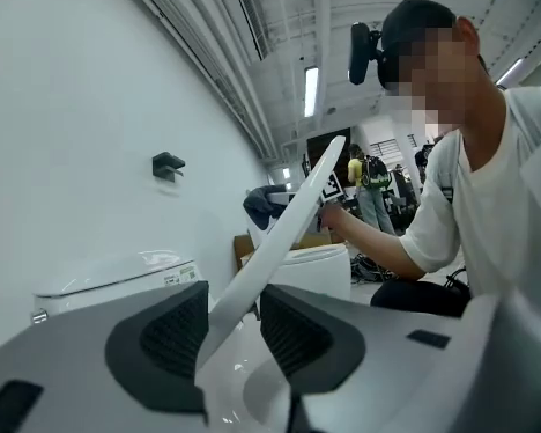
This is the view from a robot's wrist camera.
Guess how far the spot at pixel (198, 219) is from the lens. 1.035 m
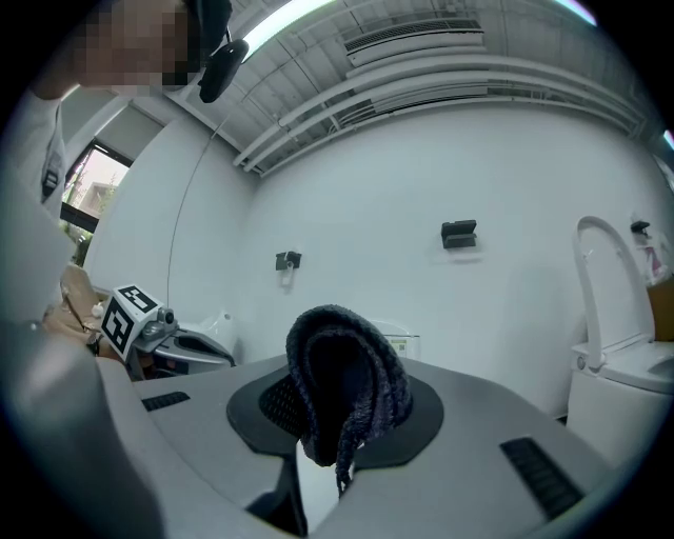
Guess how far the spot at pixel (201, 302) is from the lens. 1.375 m
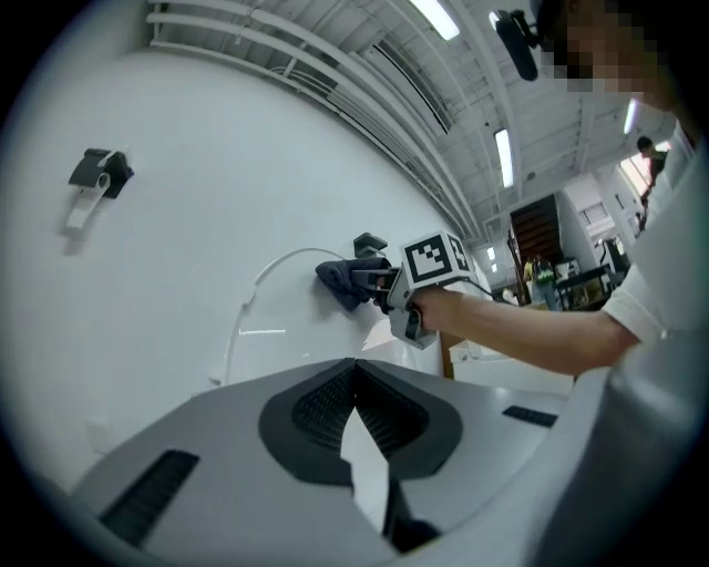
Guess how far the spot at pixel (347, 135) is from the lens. 1.241 m
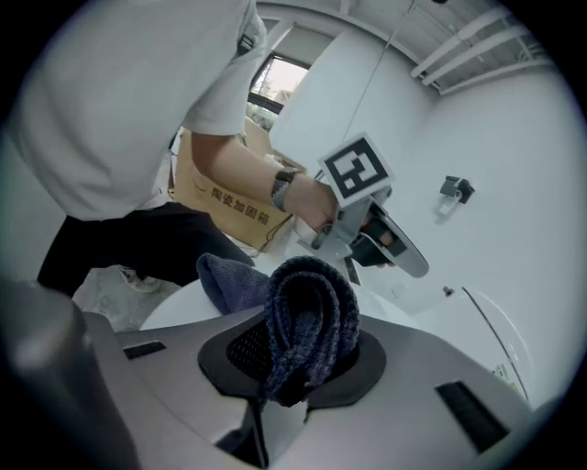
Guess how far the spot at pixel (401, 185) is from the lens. 1.160 m
